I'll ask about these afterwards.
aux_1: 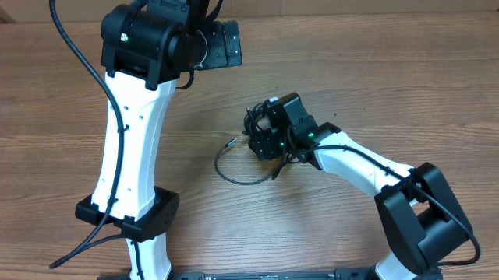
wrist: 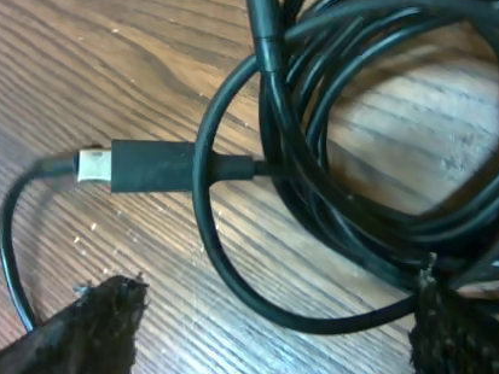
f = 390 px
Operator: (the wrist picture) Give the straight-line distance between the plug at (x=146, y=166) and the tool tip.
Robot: 0.045m
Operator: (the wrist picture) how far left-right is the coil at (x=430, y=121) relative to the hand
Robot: right: 0.051m
